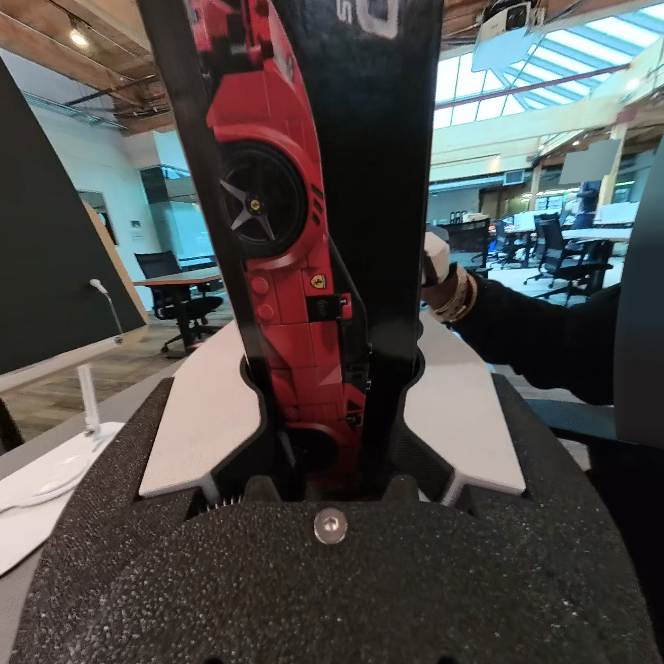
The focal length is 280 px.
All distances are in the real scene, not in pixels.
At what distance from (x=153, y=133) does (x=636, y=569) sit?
6.375 meters

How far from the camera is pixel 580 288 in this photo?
10.577 feet

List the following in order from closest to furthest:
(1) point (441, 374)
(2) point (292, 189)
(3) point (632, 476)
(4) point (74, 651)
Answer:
(4) point (74, 651)
(2) point (292, 189)
(1) point (441, 374)
(3) point (632, 476)

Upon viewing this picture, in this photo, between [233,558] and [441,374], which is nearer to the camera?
[233,558]

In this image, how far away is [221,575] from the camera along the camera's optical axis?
0.044 metres

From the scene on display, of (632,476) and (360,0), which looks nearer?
(360,0)

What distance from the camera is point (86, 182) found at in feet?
13.683

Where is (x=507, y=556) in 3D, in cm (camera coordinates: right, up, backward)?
(2.9, -3.7, -4.6)

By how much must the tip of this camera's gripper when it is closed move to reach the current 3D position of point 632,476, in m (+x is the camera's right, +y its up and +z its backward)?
(0.306, -0.156, -0.139)

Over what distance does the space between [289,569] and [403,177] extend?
77 millimetres

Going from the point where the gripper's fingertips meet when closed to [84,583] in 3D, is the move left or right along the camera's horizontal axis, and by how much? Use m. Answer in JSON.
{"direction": "left", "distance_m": 0.041}

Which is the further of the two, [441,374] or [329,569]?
[441,374]

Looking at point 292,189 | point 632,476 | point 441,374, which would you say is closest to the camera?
point 292,189

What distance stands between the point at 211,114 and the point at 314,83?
0.021 metres

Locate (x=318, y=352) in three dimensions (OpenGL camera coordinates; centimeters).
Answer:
(-0.4, -0.6, -8.3)

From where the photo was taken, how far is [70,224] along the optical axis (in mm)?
382

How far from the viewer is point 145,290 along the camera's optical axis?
484.4 centimetres

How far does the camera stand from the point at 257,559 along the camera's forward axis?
4.6 centimetres

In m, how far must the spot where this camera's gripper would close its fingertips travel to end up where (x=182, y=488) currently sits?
0.100

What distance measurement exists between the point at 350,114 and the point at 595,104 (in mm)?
7628

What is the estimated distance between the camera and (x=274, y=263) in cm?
7.1

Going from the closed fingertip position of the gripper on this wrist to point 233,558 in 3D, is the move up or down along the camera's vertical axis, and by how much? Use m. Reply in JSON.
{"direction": "down", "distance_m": 0.046}

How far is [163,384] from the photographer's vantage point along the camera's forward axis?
0.087 meters

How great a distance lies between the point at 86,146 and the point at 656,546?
6310mm

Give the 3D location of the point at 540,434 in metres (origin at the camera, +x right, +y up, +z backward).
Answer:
(0.052, -0.025, -0.069)

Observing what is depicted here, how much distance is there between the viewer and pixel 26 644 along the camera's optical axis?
0.041 meters

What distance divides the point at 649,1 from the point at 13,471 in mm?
5570
